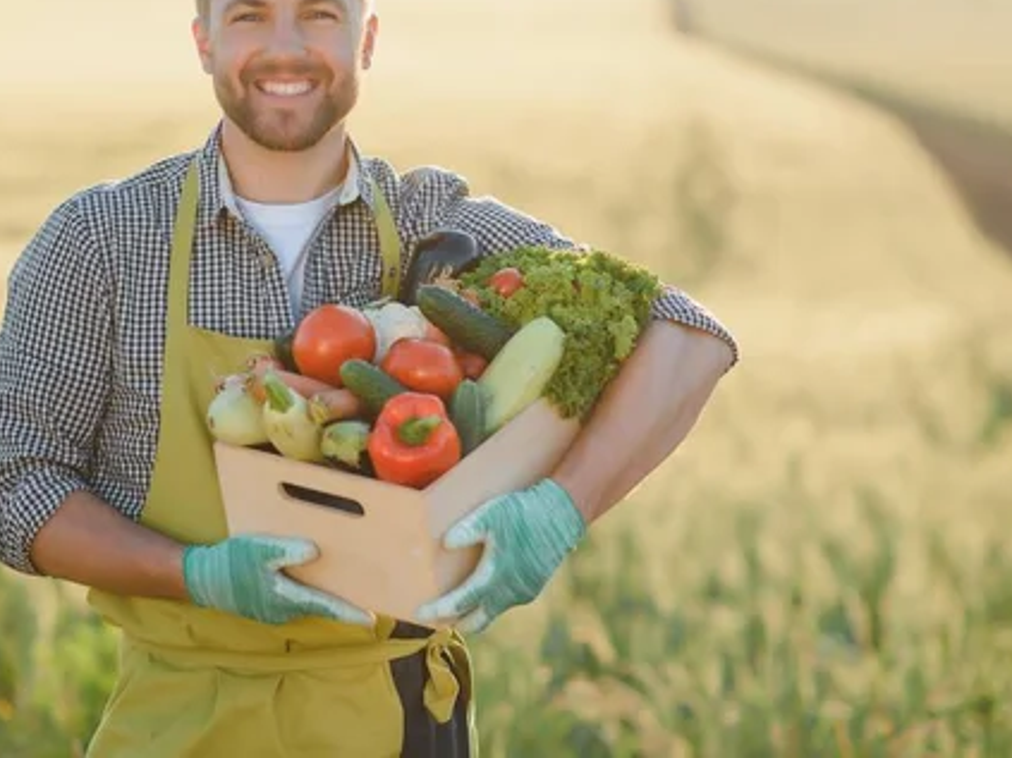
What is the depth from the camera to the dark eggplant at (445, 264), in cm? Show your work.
Edges: (398, 297), (478, 240)
Physical size across the view: about 13.7 cm
Apparent size = sqrt((478 - 398)^2 + (297 - 240)^2) = 98 px
Focal length: about 1970 px
Depth = focal length * physical size / apparent size = 1970 * 13.7 / 98 = 275.4 cm
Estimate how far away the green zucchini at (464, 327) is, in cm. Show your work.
Edges: (416, 294), (504, 346)
Physical size across the view: about 13.1 cm
Apparent size = sqrt((504 - 416)^2 + (346 - 294)^2) = 102 px
Depth = focal length * physical size / apparent size = 1970 * 13.1 / 102 = 253.0 cm
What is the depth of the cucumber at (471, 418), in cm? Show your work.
Edges: (459, 382), (478, 446)
Physical size across the view: about 8.2 cm
Apparent size = sqrt((478 - 459)^2 + (446 - 382)^2) = 67 px
Depth = focal length * physical size / apparent size = 1970 * 8.2 / 67 = 241.1 cm
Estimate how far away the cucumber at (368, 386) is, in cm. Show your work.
Edges: (345, 362), (383, 405)
Physical size across the view: about 7.0 cm
Apparent size = sqrt((383 - 345)^2 + (405 - 362)^2) = 57 px
Depth = focal length * physical size / apparent size = 1970 * 7.0 / 57 = 241.9 cm
